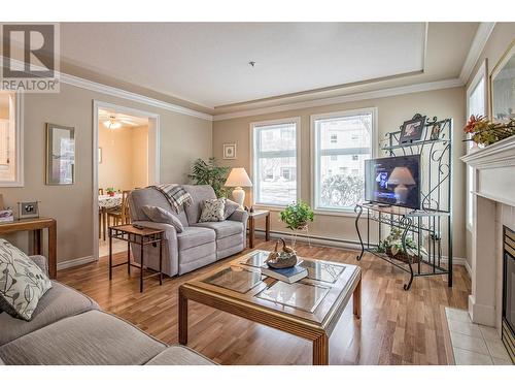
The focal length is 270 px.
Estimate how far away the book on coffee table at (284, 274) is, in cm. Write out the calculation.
Edges: (262, 273), (307, 271)
Real span ~ 33.0 cm
Apparent span = sqrt((307 - 262)**2 + (273 - 271)**2) = 45 px
Depth = focal length * real span / apparent span = 270 * 33.0 / 45 = 198.0 cm
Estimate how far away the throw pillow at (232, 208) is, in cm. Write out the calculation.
Edges: (226, 198), (226, 219)
Real span ~ 31.2 cm
Apparent span = 219 - 198 = 21 px
Depth = focal length * real span / apparent span = 270 * 31.2 / 21 = 401.1 cm
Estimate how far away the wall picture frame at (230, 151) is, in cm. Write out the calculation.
Edges: (229, 143), (229, 159)
Real span ~ 32.1 cm
Apparent span = 159 - 143 = 16 px
Depth = focal length * real span / apparent span = 270 * 32.1 / 16 = 541.7 cm
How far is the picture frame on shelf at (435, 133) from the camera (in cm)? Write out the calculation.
Edges: (437, 123), (434, 140)
Real span ~ 18.9 cm
Apparent span = sqrt((437 - 434)**2 + (140 - 123)**2) = 17 px
Depth = focal length * real span / apparent span = 270 * 18.9 / 17 = 300.2 cm
